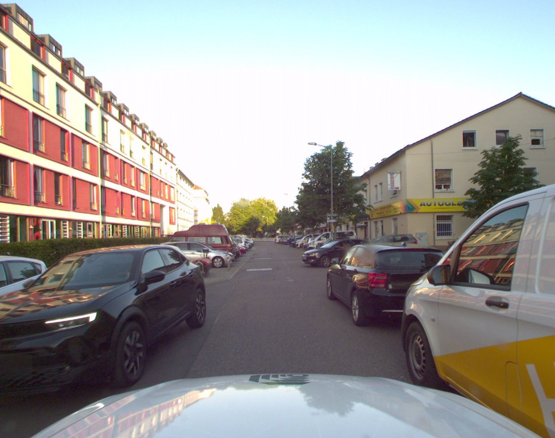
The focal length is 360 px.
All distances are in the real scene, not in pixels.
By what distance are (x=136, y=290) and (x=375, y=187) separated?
113 feet

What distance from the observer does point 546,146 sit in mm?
28362

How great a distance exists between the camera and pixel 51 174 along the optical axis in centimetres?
2666

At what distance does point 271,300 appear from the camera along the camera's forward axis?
882 centimetres

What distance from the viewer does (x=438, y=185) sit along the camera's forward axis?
3324 cm

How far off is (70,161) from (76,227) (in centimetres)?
524

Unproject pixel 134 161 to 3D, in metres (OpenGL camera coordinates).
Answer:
(-17.03, 6.63, -43.29)

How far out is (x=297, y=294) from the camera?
985 centimetres

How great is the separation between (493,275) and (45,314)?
3.94 metres

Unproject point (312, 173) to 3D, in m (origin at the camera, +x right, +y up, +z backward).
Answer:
(2.87, 3.70, -30.72)

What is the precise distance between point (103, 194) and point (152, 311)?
34619 millimetres

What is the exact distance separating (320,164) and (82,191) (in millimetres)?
20588

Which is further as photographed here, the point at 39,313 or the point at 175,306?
the point at 175,306

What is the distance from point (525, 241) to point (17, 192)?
27.4 meters

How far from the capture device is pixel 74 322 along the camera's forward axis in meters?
3.58

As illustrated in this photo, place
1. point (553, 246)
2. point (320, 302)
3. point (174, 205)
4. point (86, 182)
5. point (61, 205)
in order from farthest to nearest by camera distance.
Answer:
point (174, 205) > point (86, 182) > point (61, 205) > point (320, 302) > point (553, 246)

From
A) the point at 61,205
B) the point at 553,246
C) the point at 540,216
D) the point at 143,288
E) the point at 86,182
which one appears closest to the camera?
the point at 553,246

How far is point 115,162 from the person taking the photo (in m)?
38.7

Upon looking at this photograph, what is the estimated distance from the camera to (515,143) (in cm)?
2342

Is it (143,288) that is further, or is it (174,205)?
(174,205)

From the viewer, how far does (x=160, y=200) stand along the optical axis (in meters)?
53.8

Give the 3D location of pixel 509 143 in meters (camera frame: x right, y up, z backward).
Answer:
(14.47, 4.64, -23.21)

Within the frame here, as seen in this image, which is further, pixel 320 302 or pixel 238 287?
pixel 238 287
